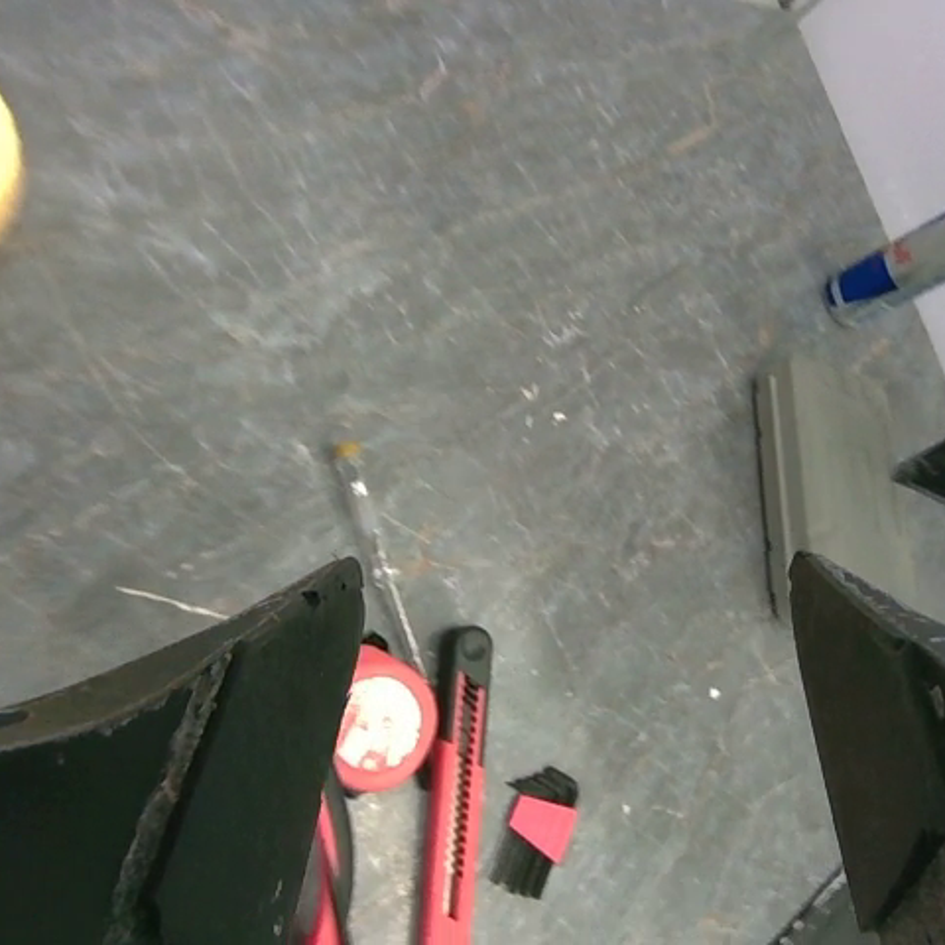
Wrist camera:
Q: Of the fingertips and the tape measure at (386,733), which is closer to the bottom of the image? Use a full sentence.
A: The tape measure at (386,733) is closer to the bottom edge than the fingertips.
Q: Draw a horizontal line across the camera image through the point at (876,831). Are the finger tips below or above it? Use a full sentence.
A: In the camera image, the finger tips are above the point at (876,831).
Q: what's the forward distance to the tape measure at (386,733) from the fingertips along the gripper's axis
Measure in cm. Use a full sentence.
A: The along-axis distance from the fingertips to the tape measure at (386,733) works out to 6 cm.
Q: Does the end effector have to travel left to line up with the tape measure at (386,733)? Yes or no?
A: Yes.
